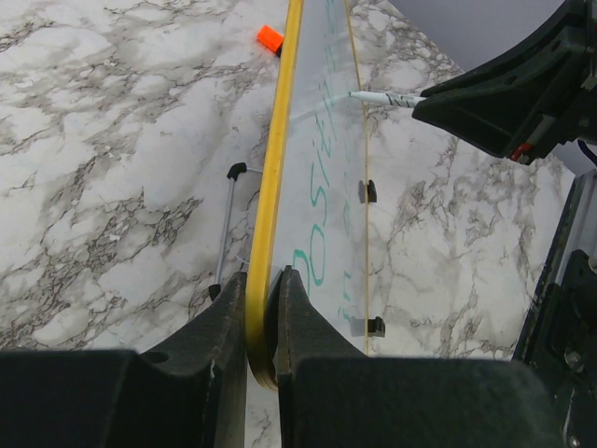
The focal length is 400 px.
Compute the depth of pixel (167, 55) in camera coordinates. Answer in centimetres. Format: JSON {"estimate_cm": 46.3}
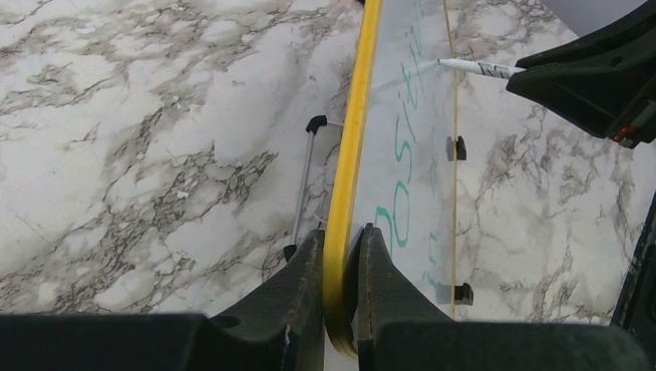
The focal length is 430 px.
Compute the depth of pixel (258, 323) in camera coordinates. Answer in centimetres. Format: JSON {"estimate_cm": 7.4}
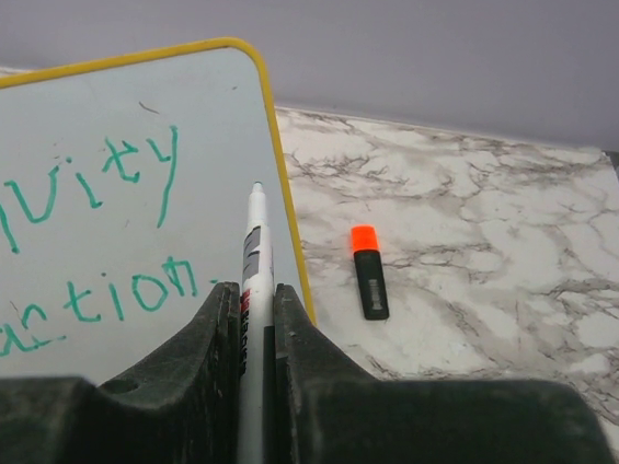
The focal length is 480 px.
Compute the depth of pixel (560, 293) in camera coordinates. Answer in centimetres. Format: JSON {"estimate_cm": 49.6}
